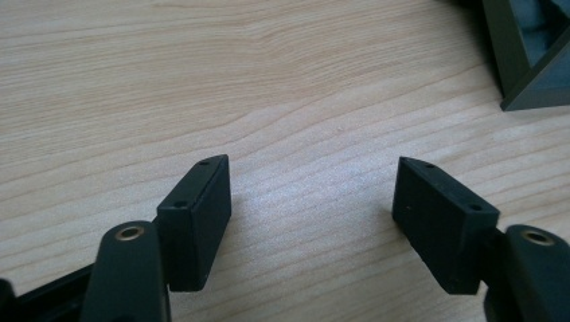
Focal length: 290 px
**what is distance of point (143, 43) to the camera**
156 mm

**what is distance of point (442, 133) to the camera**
133 mm

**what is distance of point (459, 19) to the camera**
171 mm

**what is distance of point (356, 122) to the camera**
134 mm

